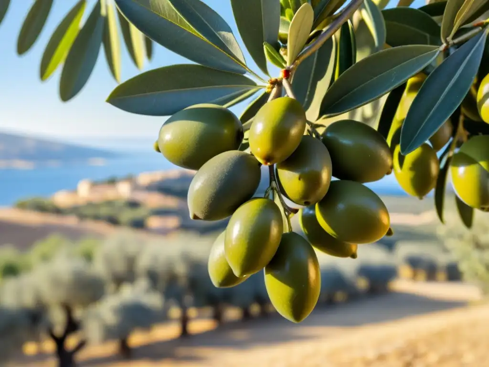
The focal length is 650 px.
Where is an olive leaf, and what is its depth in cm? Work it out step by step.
Pixel: (179, 89)
Edge pixels: (107, 99), (253, 81)
Span in the image = √((253 − 107)² + (99 − 81)²) = 147 px
Physical span ≈ 4.5 cm
Distance from the camera = focal length × physical span ÷ span in the image = 650 × 4.5 ÷ 147 = 19.9 cm
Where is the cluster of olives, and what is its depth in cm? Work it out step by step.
Pixel: (292, 180)
Edge pixels: (164, 124), (374, 241)
Span in the image = √((374 − 164)² + (241 − 124)²) = 240 px
Physical span ≈ 6.4 cm
Distance from the camera = focal length × physical span ÷ span in the image = 650 × 6.4 ÷ 240 = 17.3 cm
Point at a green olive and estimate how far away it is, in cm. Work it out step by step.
Pixel: (293, 278)
Edge pixels: (292, 232), (293, 322)
Span in the image = √((293 − 292)² + (322 − 232)²) = 90 px
Physical span ≈ 2.4 cm
Distance from the camera = focal length × physical span ÷ span in the image = 650 × 2.4 ÷ 90 = 17.3 cm
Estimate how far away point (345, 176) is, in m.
0.183
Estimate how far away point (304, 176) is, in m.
0.165
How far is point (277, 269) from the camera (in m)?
0.173
